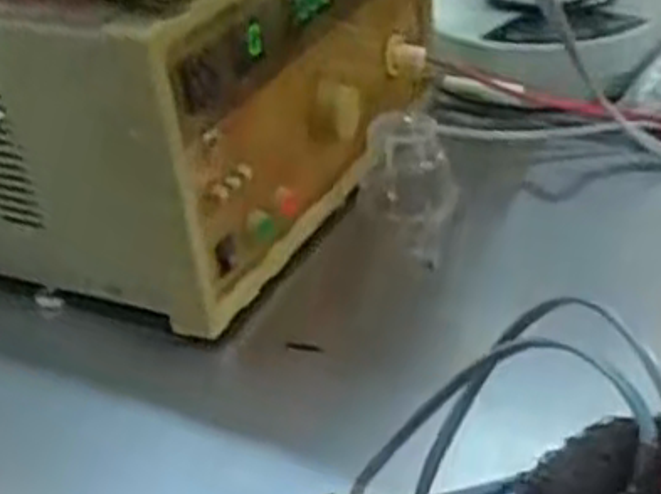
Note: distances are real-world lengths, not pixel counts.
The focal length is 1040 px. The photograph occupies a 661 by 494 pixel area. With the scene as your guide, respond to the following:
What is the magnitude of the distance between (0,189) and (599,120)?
1.240 feet

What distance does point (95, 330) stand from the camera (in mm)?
593

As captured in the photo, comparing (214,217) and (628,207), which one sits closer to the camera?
(214,217)

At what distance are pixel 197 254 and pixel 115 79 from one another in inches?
3.86

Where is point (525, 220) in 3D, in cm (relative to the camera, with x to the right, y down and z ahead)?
(12.7, -1.7, 67.3)

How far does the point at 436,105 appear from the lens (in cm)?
77.4

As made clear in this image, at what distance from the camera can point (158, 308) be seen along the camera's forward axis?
1.866 ft

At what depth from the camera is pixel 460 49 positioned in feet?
2.465

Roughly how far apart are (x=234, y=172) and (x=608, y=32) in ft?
1.162

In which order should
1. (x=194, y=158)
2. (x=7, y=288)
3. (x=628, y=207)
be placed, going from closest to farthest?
(x=194, y=158)
(x=7, y=288)
(x=628, y=207)

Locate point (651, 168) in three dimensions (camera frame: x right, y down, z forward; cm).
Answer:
(21.4, -5.2, 68.7)

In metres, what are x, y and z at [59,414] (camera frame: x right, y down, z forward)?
(-0.128, 0.079, 0.499)

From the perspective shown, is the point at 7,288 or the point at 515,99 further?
the point at 515,99

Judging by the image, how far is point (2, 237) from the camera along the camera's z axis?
594 mm

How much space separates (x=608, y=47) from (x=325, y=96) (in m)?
0.264

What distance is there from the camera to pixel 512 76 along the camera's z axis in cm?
75.0

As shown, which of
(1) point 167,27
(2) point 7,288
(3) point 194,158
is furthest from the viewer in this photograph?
(2) point 7,288

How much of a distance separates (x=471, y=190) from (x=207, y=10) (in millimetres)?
243

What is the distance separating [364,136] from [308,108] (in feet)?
0.192

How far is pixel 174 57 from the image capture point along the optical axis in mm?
483

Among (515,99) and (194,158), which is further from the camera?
(515,99)

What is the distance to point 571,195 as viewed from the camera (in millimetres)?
684

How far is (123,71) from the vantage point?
47.9cm
